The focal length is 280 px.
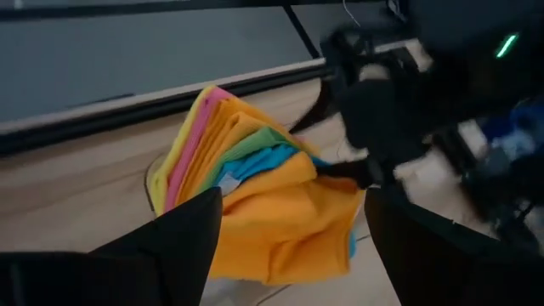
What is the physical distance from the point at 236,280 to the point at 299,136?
0.241 meters

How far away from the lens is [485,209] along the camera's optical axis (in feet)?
1.910

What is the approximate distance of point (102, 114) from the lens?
339mm

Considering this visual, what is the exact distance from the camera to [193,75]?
4.941ft

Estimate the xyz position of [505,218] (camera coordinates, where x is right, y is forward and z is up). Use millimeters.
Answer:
(488, 575, -133)

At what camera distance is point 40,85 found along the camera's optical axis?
1186 millimetres

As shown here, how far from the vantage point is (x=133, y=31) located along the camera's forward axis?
145.0 centimetres

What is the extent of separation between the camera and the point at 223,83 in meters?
0.425

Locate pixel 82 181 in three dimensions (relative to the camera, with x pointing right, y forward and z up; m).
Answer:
(-0.221, 0.313, -0.029)

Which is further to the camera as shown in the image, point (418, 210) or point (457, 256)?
point (418, 210)

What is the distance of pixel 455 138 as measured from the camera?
632 mm

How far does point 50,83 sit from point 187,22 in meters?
0.787

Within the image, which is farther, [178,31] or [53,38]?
[178,31]

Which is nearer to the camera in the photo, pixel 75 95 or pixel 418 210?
pixel 418 210

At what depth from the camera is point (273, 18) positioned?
193.0cm

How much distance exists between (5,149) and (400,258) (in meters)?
0.389

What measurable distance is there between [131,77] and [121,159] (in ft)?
3.980
